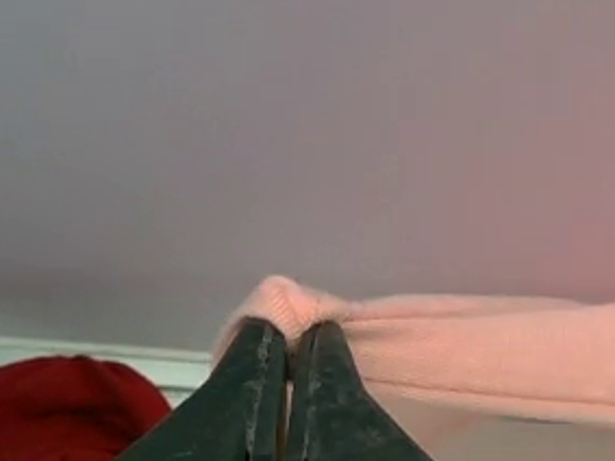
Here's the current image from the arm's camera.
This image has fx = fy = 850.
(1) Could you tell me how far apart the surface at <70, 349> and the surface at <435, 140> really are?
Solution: roughly 34.0cm
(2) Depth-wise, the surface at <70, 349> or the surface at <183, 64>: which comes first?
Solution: the surface at <183, 64>
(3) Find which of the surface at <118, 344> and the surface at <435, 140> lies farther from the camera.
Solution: the surface at <118, 344>
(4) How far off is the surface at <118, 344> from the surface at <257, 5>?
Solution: roughly 34.1cm
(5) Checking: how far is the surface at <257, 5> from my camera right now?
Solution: roughly 37.5cm
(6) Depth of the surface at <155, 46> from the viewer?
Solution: roughly 39.9cm
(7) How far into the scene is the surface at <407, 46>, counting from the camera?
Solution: roughly 39.0cm
